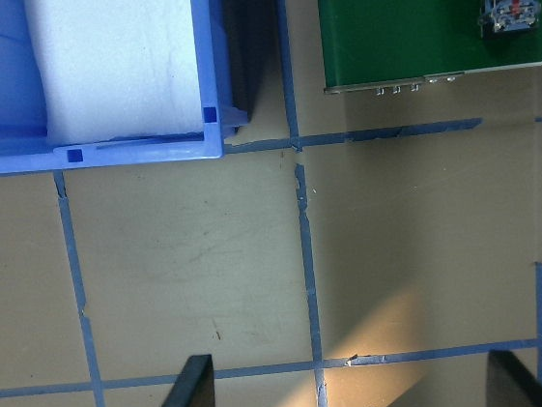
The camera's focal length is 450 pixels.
The alignment correction needed for the blue bin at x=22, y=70 in the gripper frame is 27 centimeters to the left and 15 centimeters up.
Counting only the direction the gripper points, the blue bin is ahead of the jaw tips by 24 centimeters.
